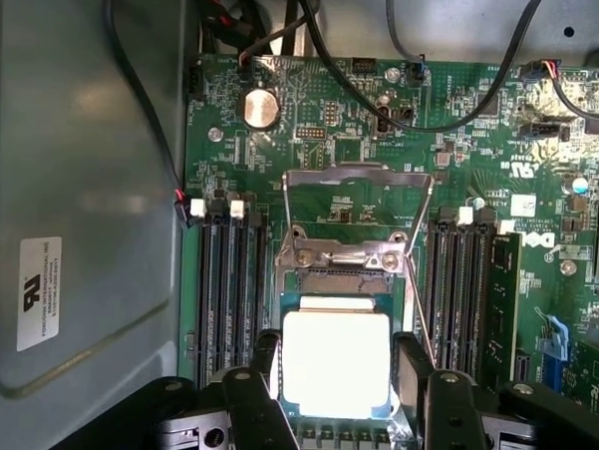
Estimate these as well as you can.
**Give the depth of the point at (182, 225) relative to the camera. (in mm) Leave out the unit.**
209

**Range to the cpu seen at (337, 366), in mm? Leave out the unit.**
145

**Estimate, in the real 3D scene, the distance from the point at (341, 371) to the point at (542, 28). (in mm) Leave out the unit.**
220

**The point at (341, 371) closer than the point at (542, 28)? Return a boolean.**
True

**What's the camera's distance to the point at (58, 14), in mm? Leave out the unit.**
113

